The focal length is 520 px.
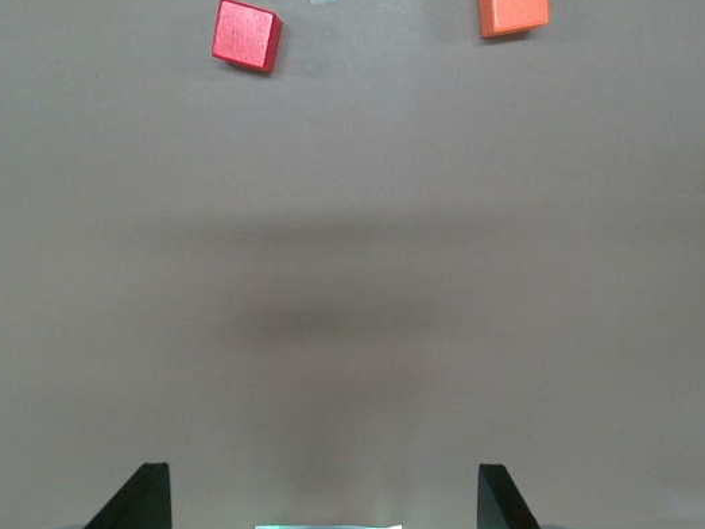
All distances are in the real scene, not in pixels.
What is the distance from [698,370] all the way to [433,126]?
0.444m

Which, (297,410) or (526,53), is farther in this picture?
(297,410)

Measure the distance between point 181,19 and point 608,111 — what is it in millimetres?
436

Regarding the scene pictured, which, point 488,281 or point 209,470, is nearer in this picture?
point 488,281

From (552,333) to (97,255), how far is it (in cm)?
52.2

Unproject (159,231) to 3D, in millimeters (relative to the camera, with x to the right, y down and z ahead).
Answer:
(-207, -35, 565)

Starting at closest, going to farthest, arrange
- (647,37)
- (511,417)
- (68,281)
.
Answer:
(647,37)
(68,281)
(511,417)

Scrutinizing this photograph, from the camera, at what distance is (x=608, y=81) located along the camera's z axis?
0.527 metres

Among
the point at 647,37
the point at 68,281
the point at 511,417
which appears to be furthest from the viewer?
the point at 511,417

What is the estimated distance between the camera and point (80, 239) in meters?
0.567

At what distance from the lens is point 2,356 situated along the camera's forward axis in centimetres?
60.7

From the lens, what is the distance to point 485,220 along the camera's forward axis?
1.861 feet

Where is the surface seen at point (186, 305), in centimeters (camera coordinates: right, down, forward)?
(-18.7, 4.7, 59.1)

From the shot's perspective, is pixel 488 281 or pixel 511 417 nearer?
pixel 488 281

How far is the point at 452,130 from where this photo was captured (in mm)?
539

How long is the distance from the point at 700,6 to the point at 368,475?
631mm

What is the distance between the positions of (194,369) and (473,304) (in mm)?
334

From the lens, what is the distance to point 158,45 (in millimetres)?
513

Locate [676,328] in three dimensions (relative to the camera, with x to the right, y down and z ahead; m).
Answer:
(0.384, 0.076, 0.608)

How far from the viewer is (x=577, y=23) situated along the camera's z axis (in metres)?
0.511

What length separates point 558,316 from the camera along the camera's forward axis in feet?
1.972

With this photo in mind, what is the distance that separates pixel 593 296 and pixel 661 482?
0.295m

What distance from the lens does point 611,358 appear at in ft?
2.027
